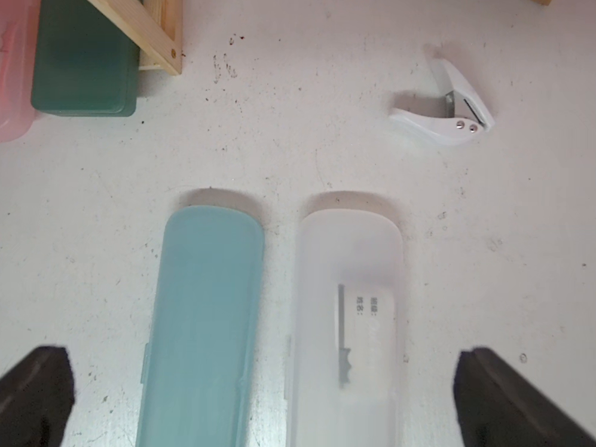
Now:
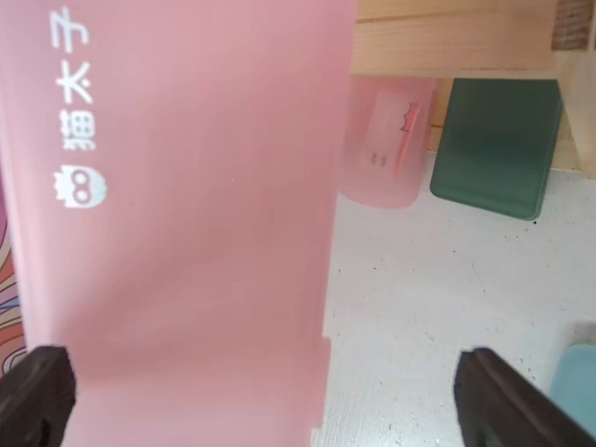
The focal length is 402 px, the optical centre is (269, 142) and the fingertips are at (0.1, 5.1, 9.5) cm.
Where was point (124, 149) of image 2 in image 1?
out of view
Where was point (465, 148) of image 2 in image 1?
[60, 57]
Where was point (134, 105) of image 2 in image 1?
out of view
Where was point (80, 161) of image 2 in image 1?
out of view
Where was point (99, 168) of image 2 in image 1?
out of view
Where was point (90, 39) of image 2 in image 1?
out of view
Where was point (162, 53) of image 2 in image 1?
out of view
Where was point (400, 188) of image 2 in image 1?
[10, 116]
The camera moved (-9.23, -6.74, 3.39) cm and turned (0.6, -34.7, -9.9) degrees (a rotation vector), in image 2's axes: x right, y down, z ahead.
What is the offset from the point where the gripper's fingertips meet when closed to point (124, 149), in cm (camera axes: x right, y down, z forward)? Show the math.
In image 1: out of view, so can't triangulate
Depth by eye ≈ 9.2 cm
Right of the camera = (x − centre x) × depth / focal length = (124 − 269) × 9.2 / 402 = -3.3 cm
Down from the camera = (y − centre y) × depth / focal length = (149 − 142) × 9.2 / 402 = 0.2 cm
Offset = (right, down, depth) − fingertips = (-3.3, 0.2, 9.2) − (0.1, 5.1, 9.5) = (-3.4, -4.9, -0.3) cm
Would the fingertips close on that exact spot? no
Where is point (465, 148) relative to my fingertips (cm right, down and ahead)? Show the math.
In image 1: (60, 57)
Lens distortion: small
Corrected for the turn = (60, 57) rotated by (-0.6, 34.7, 9.9) degrees = (334, 58)
Shift in x = 334 − 465 = -131 px
Pixels from centre = 334 − 269 = 65 px
Depth = (focal length × move right − pixels from centre × move ahead) / shift = (402 × (-9.23) − 65 × 3.39) / (-131) = (-3710.46 − 220.35) / (-131) = -3930.81 / (-131) = 30.0 cm
Right of the camera = (x − centre x) × depth / focal length = (465 − 269) × 30.0 / 402 = 14.6 cm
Down from the camera = (y − centre y) × depth / focal length = (148 − 142) × 30.0 / 402 = 0.4 cm
Offset = (right, down, depth) − fingertips = (14.6, 0.4, 30.0) − (0.1, 5.1, 9.5) = (14.5, -4.7, 20.5) cm
Would the fingertips close on that exact spot? no
